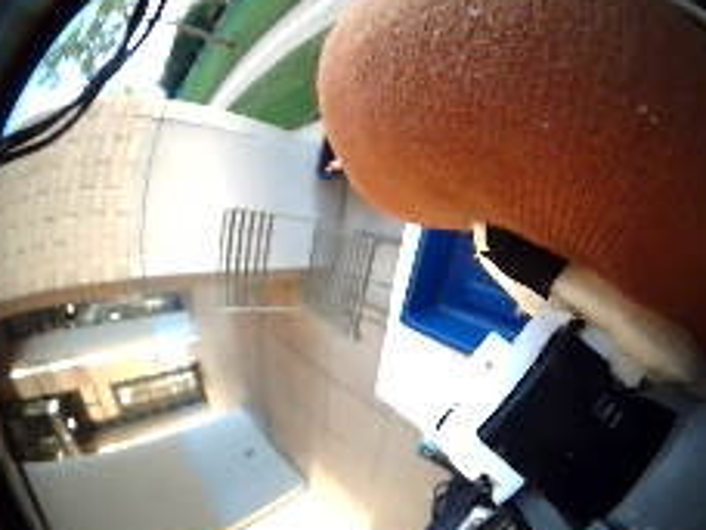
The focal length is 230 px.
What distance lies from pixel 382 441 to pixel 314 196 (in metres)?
1.786

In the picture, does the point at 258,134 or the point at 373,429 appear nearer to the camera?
the point at 258,134

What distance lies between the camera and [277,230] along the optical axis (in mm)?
1369

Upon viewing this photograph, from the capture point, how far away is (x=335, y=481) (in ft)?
6.124

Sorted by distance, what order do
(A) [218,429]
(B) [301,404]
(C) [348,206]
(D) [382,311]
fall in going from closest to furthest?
(D) [382,311]
(C) [348,206]
(B) [301,404]
(A) [218,429]

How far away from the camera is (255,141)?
1192 millimetres

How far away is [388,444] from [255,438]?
9.384 feet

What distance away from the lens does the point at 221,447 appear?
276.6cm

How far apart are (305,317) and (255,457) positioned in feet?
8.654

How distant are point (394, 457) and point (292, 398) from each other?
1.331m

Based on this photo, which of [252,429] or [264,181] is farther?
[252,429]

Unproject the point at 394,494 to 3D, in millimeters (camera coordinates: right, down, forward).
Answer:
(256, 1867, 1352)

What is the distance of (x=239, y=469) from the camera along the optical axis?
7.984 ft

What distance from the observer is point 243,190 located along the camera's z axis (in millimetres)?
1201

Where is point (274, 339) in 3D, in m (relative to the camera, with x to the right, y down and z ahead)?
(-0.889, 0.791, 2.491)

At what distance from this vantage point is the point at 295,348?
7.166 feet

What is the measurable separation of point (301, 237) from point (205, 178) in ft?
2.122

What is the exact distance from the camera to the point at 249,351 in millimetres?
3052

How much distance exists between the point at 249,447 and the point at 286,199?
367.2 centimetres

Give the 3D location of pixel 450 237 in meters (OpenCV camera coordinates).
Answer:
(0.148, -0.046, 0.343)

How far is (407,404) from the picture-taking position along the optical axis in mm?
415

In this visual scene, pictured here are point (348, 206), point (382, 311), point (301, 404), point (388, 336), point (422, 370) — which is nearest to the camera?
point (422, 370)

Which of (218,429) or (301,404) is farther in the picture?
(218,429)
